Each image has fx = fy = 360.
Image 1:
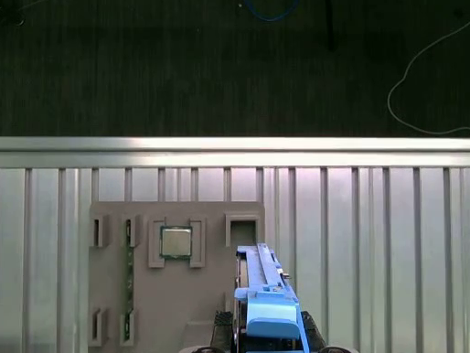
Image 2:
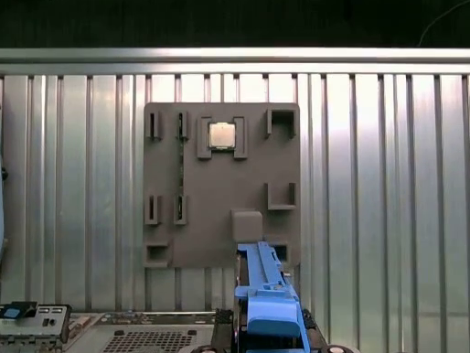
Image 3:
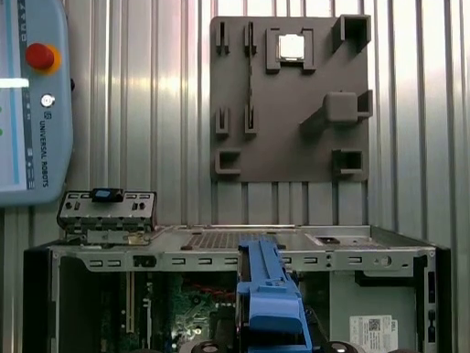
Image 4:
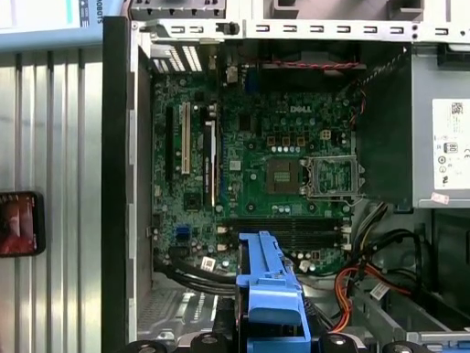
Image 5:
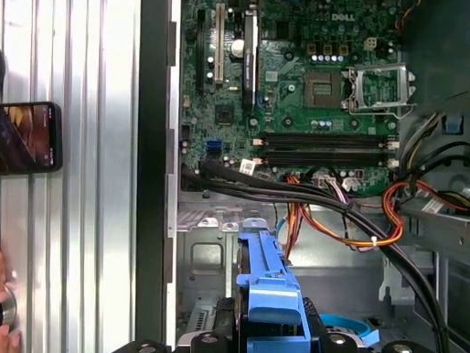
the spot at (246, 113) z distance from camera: 40.3 cm.
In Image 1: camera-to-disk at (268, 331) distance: 11.8 cm.
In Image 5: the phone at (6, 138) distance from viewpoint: 41.0 cm.
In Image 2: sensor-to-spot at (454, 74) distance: 48.9 cm.
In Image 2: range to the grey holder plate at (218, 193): 47.5 cm.
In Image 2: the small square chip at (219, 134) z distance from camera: 46.6 cm.
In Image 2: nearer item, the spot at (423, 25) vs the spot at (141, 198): The spot at (141, 198).
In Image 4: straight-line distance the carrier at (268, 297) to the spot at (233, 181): 32.8 cm.
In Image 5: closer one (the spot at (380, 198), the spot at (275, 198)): The spot at (275, 198).
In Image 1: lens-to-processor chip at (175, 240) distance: 41.8 cm.
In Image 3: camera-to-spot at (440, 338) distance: 30.4 cm.
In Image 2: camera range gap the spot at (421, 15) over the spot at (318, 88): 82.5 cm.
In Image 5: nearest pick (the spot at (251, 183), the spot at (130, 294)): The spot at (251, 183).
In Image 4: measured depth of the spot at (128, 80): 29.4 cm.
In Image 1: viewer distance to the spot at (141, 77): 125.7 cm.
